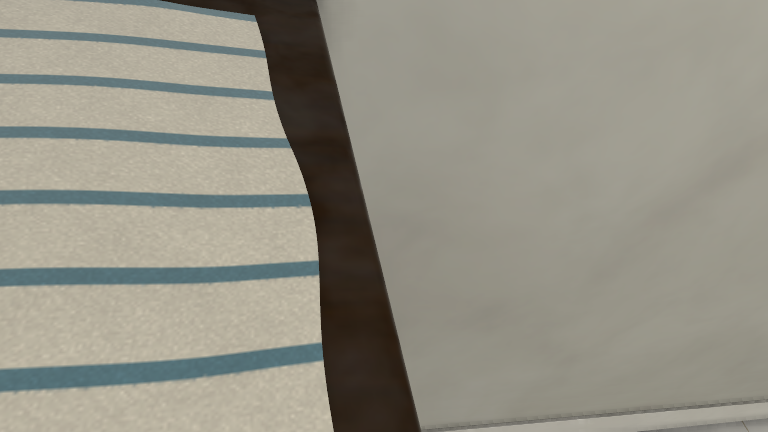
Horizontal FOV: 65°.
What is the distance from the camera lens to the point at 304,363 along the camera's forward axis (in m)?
0.216

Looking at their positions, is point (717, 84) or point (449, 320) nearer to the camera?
point (717, 84)

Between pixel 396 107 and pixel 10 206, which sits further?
pixel 396 107

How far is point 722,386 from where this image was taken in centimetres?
119.2

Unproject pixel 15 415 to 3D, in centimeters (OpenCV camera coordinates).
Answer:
(-11.1, 6.0, 18.1)

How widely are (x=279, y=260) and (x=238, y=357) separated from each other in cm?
4.7

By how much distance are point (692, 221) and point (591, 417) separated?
567 millimetres

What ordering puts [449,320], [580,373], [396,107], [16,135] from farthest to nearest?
[580,373], [449,320], [396,107], [16,135]

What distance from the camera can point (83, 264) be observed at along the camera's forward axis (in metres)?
0.223

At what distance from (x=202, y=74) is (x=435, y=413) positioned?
82.6 centimetres

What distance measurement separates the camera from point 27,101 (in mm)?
275

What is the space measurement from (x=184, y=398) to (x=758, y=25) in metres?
0.568

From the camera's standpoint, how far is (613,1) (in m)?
0.484

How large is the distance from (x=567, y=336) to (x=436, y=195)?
41.6 cm

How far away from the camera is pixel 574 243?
0.725 meters

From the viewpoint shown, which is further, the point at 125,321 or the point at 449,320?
the point at 449,320

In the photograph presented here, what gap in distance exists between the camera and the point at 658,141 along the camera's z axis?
61.9cm

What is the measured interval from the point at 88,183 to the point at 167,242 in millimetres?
45

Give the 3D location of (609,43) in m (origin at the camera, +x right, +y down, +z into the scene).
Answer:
(0.193, -0.148, 0.514)

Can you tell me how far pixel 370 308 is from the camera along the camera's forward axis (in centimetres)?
24.2

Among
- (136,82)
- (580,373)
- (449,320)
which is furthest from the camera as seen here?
(580,373)

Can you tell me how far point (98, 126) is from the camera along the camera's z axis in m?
0.275

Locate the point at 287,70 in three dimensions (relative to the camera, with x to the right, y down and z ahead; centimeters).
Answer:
(-5.6, -8.4, 34.6)
